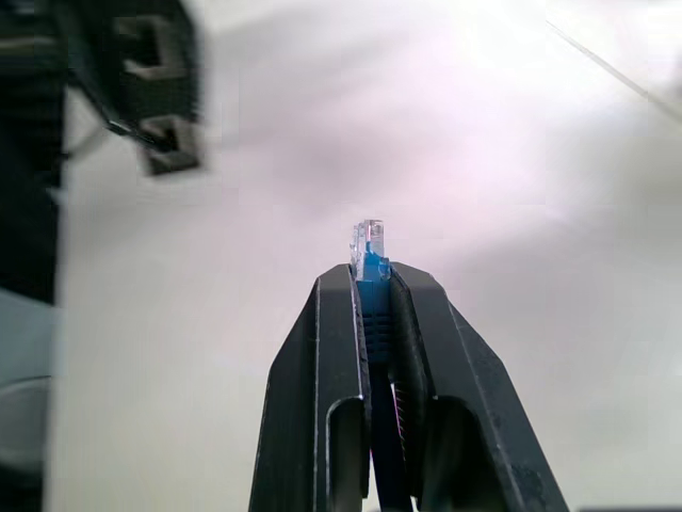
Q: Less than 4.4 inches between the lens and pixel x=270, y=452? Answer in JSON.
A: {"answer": true}
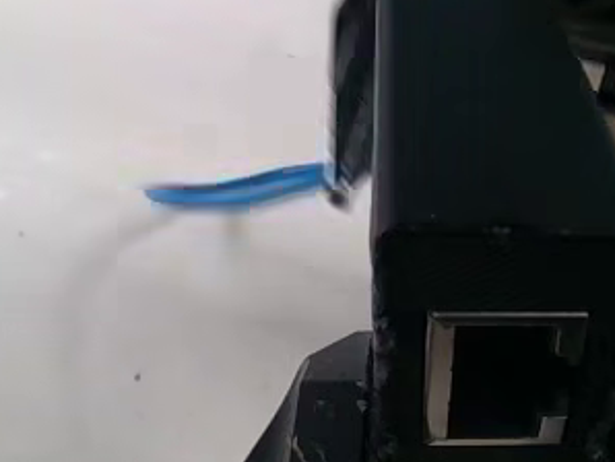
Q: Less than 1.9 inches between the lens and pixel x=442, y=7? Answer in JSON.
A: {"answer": false}
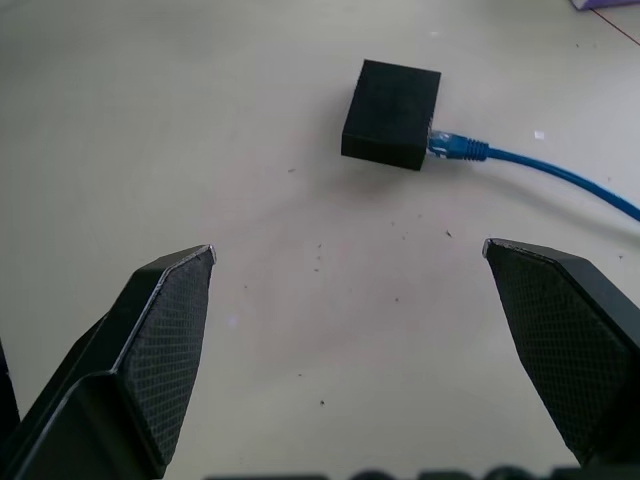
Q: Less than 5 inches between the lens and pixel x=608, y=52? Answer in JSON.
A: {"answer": false}
